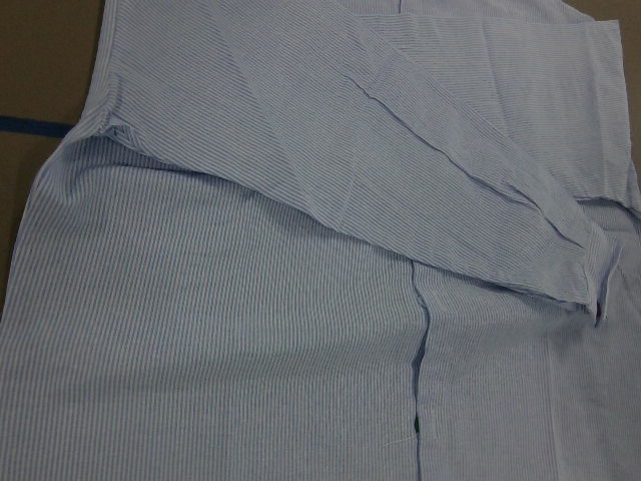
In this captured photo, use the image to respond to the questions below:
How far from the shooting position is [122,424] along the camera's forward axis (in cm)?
26.6

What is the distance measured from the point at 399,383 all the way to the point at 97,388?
19.5 centimetres

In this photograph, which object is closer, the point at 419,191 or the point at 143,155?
the point at 143,155

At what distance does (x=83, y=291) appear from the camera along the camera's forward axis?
27.3 centimetres

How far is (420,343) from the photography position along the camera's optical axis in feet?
1.118

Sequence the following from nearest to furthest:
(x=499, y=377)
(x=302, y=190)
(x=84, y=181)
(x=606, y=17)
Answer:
(x=84, y=181) < (x=302, y=190) < (x=499, y=377) < (x=606, y=17)

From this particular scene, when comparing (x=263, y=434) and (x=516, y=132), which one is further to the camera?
(x=516, y=132)

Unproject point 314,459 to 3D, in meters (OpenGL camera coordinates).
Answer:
(-0.004, -0.138, -0.298)

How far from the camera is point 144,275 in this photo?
0.947 feet

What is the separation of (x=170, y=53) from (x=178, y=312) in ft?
0.599

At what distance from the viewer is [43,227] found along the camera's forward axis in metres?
0.273

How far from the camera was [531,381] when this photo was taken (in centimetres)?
37.7

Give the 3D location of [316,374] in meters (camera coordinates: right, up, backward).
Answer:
(-0.003, -0.087, -0.310)

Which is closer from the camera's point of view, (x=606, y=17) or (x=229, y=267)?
(x=229, y=267)

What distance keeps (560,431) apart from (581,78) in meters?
0.356

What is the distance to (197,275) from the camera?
30.0cm

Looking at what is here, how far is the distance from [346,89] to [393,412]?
250mm

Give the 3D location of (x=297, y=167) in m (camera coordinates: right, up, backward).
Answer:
(-0.017, 0.056, -0.344)

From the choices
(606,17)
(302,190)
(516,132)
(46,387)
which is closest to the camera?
(46,387)

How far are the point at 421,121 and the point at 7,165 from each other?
0.996 ft

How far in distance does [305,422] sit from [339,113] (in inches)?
9.05

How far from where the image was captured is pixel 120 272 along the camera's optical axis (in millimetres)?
283

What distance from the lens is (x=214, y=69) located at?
340 mm
